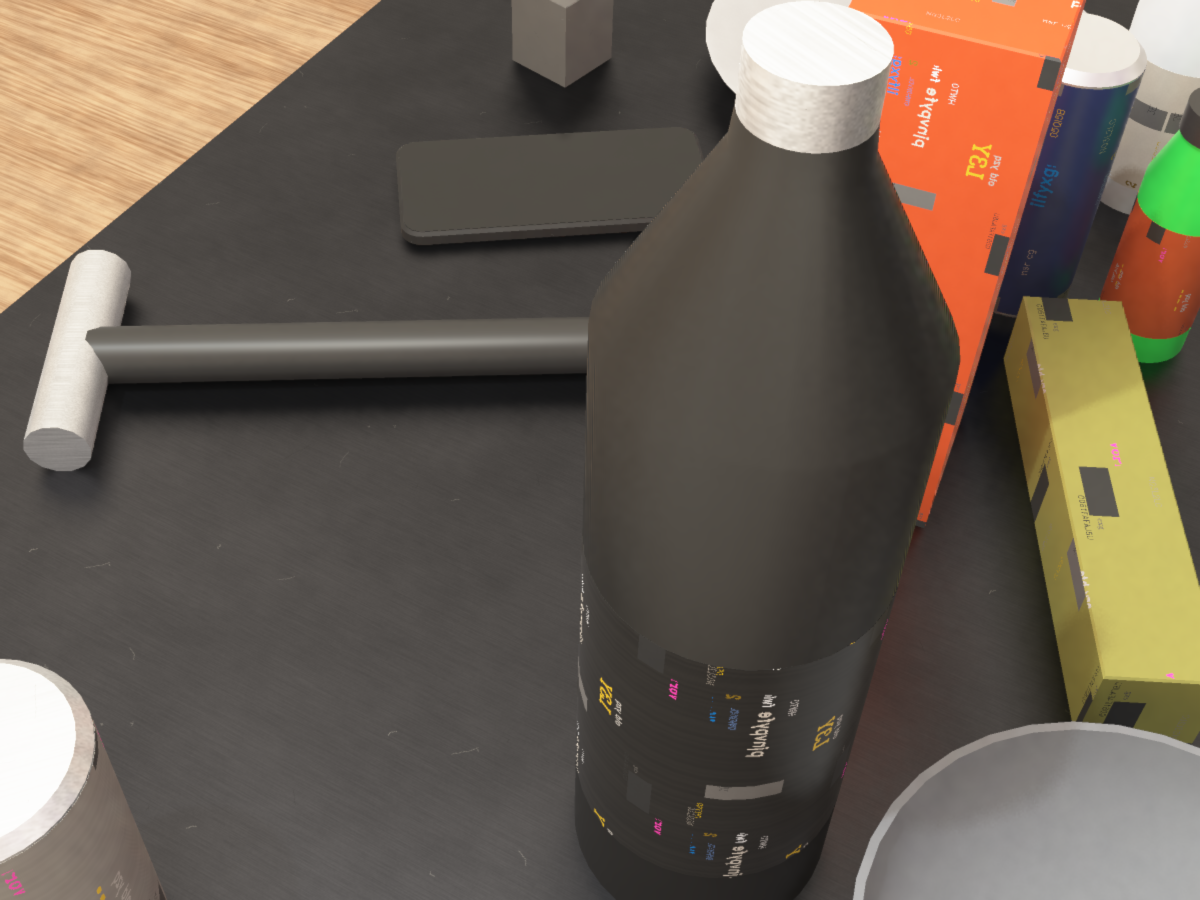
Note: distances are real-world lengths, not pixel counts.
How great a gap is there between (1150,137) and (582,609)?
44.9cm

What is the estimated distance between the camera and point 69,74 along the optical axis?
7.810 ft

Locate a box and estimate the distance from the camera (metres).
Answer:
[1105,519], 0.574 metres

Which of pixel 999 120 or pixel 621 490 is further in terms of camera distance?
pixel 999 120

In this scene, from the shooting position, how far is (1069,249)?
676mm

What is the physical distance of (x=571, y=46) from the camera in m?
0.81

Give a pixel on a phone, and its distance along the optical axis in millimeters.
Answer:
[540, 184], 752 millimeters

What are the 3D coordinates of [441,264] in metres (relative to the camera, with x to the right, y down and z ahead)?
(-0.076, -0.089, 0.722)

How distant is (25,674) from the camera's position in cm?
41.8

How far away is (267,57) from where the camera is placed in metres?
2.43

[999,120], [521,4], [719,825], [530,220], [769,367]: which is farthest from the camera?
[521,4]

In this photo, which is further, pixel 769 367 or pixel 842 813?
pixel 842 813

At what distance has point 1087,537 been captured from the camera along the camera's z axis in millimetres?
568

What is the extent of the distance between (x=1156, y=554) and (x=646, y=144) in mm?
343

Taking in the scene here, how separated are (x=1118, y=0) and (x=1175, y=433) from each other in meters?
0.36

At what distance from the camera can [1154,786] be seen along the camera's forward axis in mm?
505

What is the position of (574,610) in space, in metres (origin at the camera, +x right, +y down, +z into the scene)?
(-0.010, 0.062, 0.588)

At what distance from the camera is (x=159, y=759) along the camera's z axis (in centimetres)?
53.9

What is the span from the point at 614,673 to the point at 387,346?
27.5 centimetres
